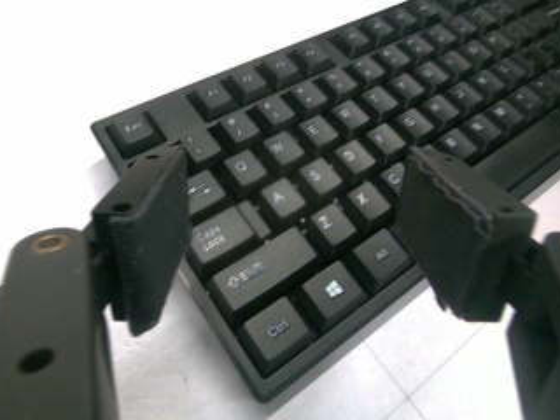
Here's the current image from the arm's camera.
**Question:** So how far away from us is point (490, 391) in this picture? Answer in inches.
**Answer:** 5.4

**Question:** how far away is point (69, 16) from the camera in this shot
Answer in inches.
**Answer:** 8.4

**Question:** Who is nearer to the camera, point (102, 153) or point (42, 279)?
**Answer:** point (42, 279)

